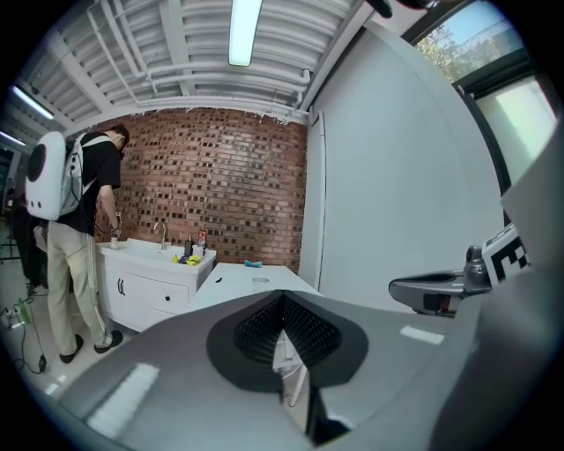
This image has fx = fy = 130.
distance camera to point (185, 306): 26 inches
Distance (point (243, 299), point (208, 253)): 48 inches
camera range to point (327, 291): 34 inches
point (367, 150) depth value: 25 inches
